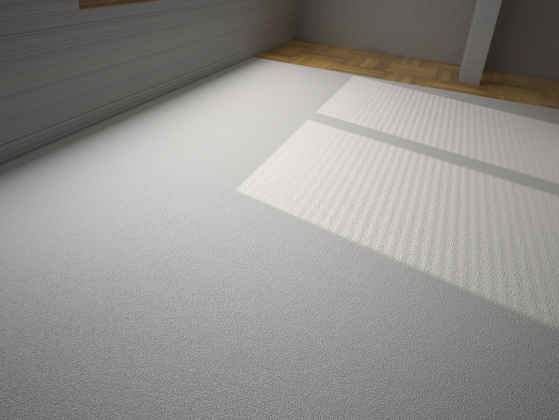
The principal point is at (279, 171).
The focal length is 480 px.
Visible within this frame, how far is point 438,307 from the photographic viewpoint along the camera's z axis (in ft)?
5.46

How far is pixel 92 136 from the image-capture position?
8.99 feet

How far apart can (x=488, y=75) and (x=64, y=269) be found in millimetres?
4883

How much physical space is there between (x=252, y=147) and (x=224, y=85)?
51.3 inches

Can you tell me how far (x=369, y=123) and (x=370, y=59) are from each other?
2287 mm

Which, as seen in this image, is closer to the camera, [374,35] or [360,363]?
[360,363]

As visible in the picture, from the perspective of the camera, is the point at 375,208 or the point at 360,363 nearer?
the point at 360,363

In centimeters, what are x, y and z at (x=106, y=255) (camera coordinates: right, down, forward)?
(-63, 31, 176)

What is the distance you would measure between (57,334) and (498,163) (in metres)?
2.55

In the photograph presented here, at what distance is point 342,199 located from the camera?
7.62 feet

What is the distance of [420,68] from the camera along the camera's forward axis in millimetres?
5285

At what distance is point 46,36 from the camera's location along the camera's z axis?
2408mm

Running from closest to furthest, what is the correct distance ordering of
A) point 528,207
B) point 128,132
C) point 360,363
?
1. point 360,363
2. point 528,207
3. point 128,132

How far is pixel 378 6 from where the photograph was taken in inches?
225

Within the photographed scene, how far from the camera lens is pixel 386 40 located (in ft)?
19.1

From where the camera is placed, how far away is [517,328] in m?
1.60

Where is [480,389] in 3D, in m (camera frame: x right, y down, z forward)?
(0.56, 0.61, 1.36)

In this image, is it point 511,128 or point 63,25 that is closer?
point 63,25

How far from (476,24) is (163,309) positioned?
13.8ft

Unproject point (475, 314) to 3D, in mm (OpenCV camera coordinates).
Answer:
(671, 488, 1650)

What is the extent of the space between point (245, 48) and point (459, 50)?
2556mm

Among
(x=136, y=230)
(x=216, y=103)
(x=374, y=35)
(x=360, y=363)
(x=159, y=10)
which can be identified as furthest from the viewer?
(x=374, y=35)

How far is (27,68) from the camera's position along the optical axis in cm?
234
